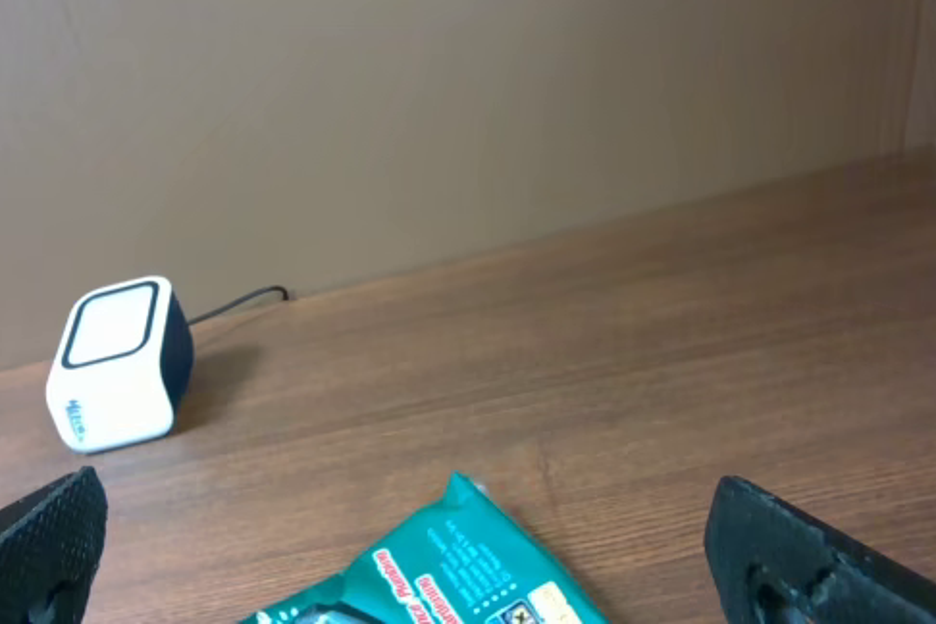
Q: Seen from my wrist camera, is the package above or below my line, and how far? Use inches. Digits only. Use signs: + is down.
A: +6.1
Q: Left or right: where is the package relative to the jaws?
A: right
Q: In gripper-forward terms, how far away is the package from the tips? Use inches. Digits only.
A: 4.7
